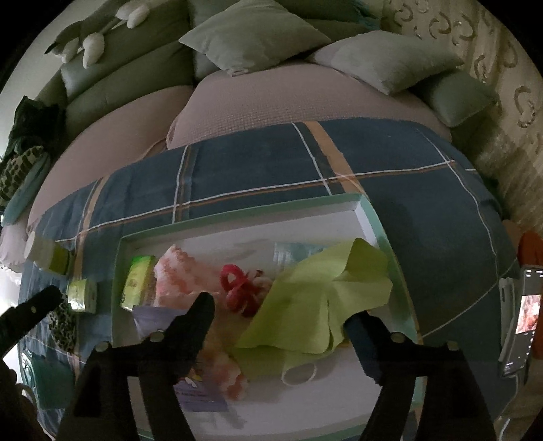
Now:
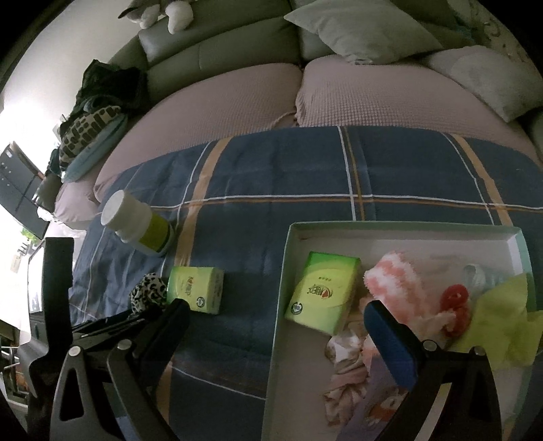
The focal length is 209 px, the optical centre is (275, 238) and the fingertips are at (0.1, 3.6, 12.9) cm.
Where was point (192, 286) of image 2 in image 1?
[78, 294]
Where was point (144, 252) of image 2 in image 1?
[57, 278]
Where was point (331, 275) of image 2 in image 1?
[137, 271]
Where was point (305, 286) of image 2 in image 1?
[127, 281]
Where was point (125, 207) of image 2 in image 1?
[36, 244]
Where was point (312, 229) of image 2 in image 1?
[135, 240]
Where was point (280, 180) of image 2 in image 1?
[129, 206]
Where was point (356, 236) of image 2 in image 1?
[169, 240]
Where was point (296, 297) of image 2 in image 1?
[123, 290]
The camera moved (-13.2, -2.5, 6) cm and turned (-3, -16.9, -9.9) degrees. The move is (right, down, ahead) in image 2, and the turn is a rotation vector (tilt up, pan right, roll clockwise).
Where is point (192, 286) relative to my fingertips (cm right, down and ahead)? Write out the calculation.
Match in image 1: (78, 294)
Lens distortion: too large to triangulate
Depth by eye ≈ 19.5 cm
Right of the camera ≈ -8.3 cm
Down from the camera ≈ 4.8 cm
Offset = (right, down, depth) − fingertips = (-8.3, 4.8, 19.5) − (0.1, 3.6, 12.9) = (-8.4, 1.2, 6.6) cm
Is that point where the fingertips would close? no
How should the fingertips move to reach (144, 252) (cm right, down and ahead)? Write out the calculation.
Match in image 1: (57, 278)
Lens distortion: too large to triangulate
Depth by eye ≈ 23.9 cm
Right of the camera ≈ -17.4 cm
Down from the camera ≈ 1.9 cm
Offset = (right, down, depth) − fingertips = (-17.4, 1.9, 23.9) − (0.1, 3.6, 12.9) = (-17.5, -1.7, 11.0) cm
Is that point where the fingertips would close? no
